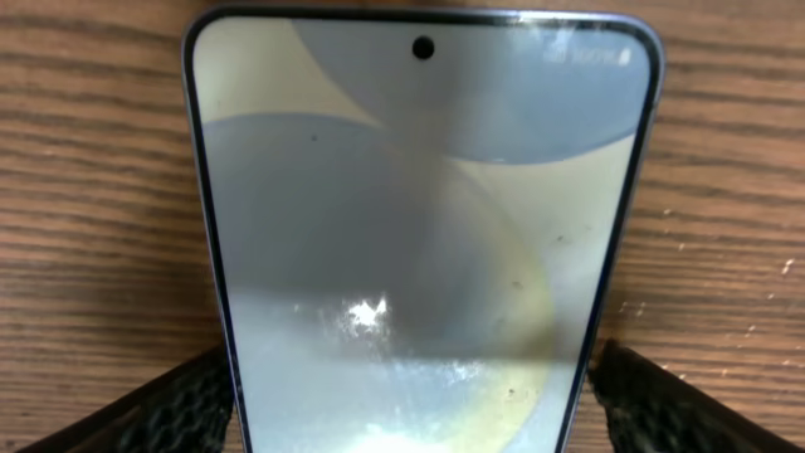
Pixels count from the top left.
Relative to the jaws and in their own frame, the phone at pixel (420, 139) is 0.4 cm right, 5.4 cm up and 0.2 cm forward.
